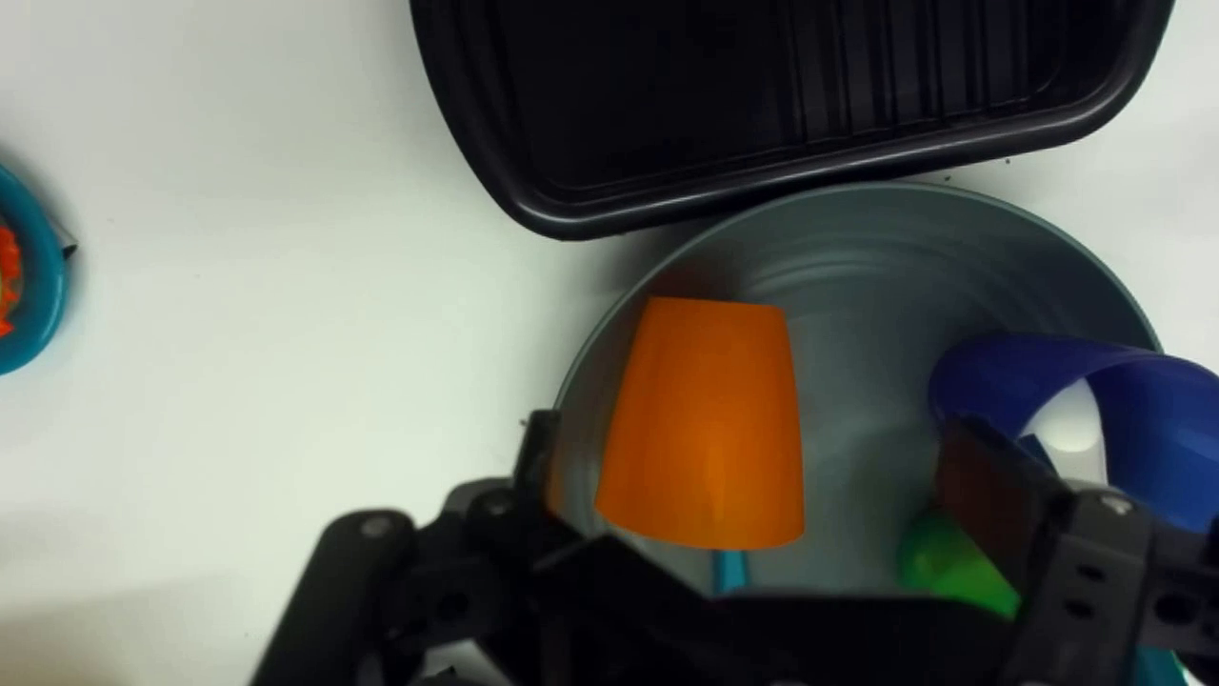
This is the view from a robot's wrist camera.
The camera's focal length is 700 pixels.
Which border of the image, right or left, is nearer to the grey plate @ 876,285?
Right
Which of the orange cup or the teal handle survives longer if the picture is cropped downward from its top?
The teal handle
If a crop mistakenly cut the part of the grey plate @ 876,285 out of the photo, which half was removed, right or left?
Right
